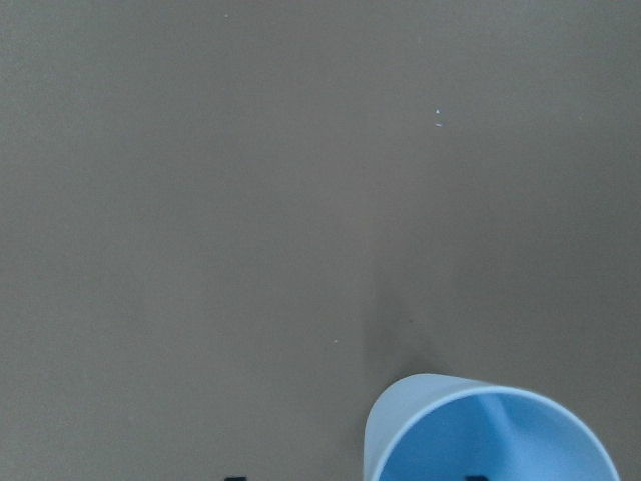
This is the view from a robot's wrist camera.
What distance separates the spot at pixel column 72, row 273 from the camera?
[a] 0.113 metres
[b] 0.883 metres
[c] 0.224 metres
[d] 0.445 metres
[c]
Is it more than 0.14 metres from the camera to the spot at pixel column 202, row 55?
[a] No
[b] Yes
[b]
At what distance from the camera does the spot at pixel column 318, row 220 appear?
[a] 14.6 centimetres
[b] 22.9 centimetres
[b]
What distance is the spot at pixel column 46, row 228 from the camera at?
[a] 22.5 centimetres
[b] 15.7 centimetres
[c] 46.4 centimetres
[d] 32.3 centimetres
[a]
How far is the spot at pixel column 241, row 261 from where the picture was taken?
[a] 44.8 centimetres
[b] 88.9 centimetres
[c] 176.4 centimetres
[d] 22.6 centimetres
[d]
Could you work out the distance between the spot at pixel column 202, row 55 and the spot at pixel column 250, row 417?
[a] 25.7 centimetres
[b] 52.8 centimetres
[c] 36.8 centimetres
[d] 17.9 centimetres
[d]
